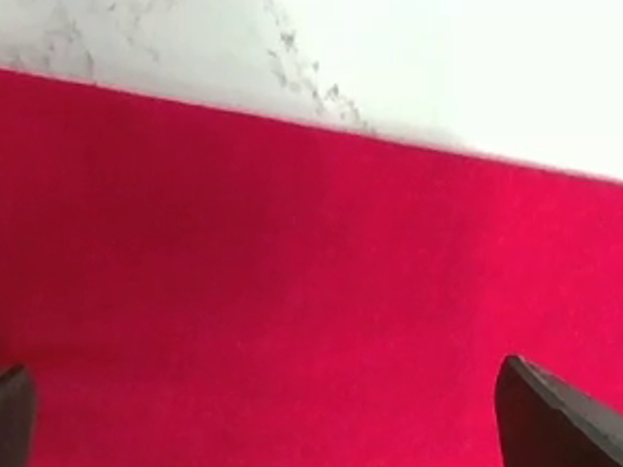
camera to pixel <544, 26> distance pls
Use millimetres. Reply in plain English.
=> Pixel <544, 26> has a depth from the camera of 193 mm.
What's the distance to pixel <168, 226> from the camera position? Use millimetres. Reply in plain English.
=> Pixel <168, 226> sits 157 mm from the camera.
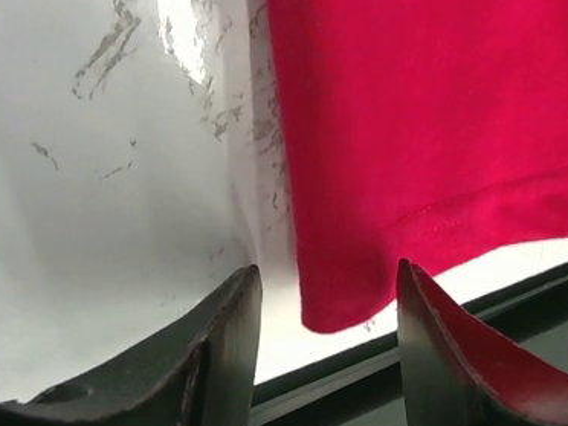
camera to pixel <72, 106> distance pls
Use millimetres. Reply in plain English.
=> Pixel <72, 106> has a depth from the camera of 117 mm.
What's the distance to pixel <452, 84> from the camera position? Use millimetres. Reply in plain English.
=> Pixel <452, 84> sits 149 mm from the camera.
